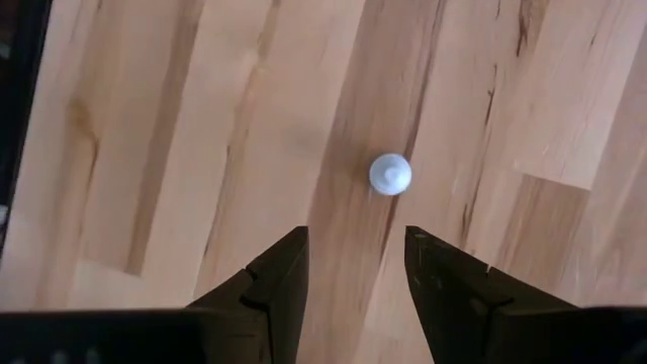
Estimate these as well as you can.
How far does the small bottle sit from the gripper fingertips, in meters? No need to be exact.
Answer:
0.04
